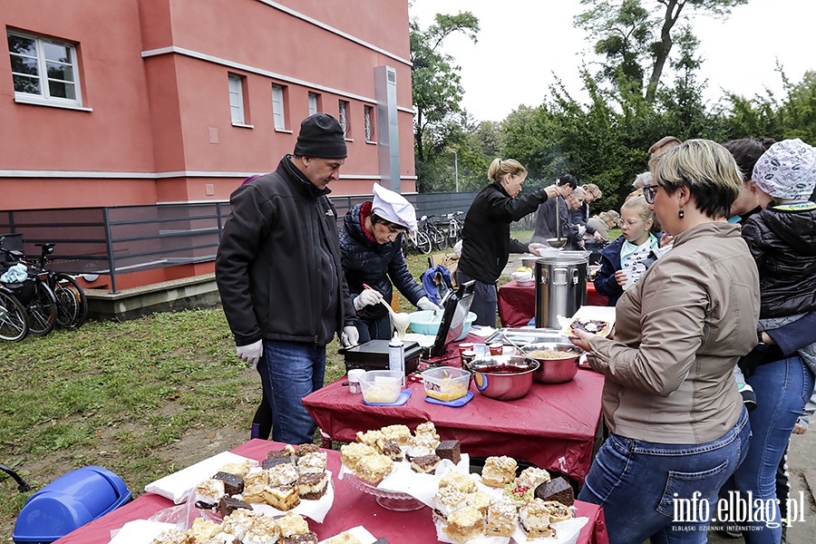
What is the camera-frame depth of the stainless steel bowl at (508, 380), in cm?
225.4
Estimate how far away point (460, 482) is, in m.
1.386
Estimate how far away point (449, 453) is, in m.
1.554
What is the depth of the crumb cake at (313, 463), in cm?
154.7
